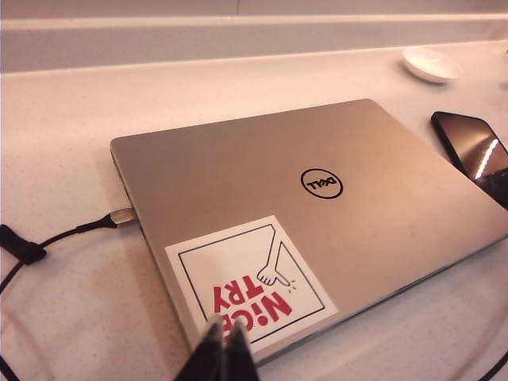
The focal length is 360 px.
The camera defines the axes x forward, y left, z up. What's the position of the round logo relative to it in m? [0.332, -0.058, 0.006]
In the camera's frame, with x forward, y left, z up, what is the (x, y, z) position of the phone in m? [0.445, -0.263, 0.050]
Can you work out the 3D position of the white sticker relative to the camera? Please use x forward, y left, z up and give the numbers in m. [0.251, 0.012, -0.056]
